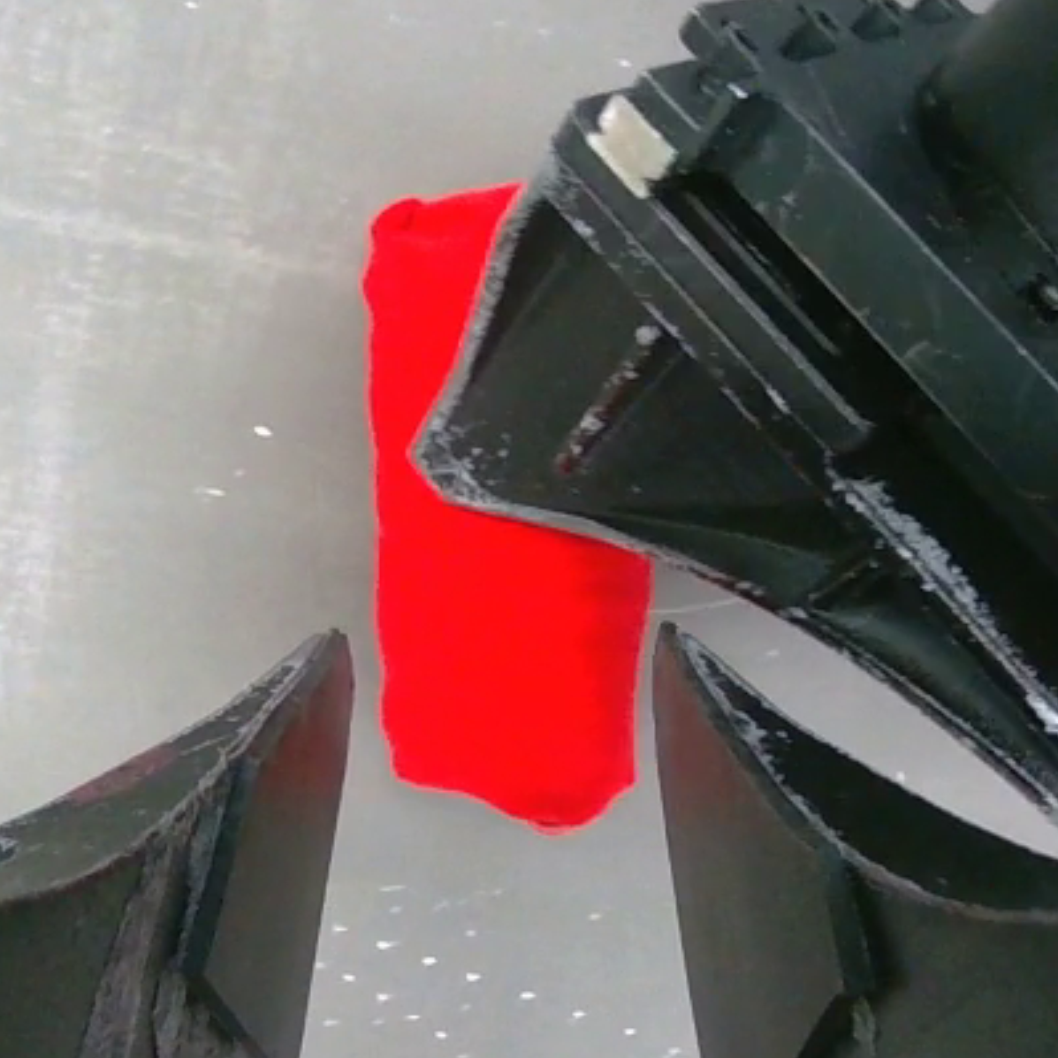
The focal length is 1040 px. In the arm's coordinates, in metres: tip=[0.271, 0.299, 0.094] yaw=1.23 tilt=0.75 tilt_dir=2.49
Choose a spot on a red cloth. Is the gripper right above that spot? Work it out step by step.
Red cloth: at (513, 624)
Going straight down, the gripper lands at: (453, 603)
Error right in the picture ≈ 0.010 m
Error up in the picture ≈ -0.003 m
Picture right, in the arm's axes = (cos(yaw), sin(yaw)) = (cos(1.23), sin(1.23)) = (0.334, 0.942)
Picture up, in the arm's axes = (-sin(yaw), cos(yaw)) = (-0.942, 0.334)
Move = error right * picture right + error up * picture up = 0.010 * (0.334, 0.942) + (-0.003) * (-0.942, 0.334) = (0.006, 0.008) m
Target = tip + move = (0.271, 0.299) + (0.006, 0.008) = (0.277, 0.307) m
Distance to move = sqrt(0.006^2 + 0.008^2) = 0.010 m
Lined up (within 0.02 m)? 0.010 < 0.02, so yes
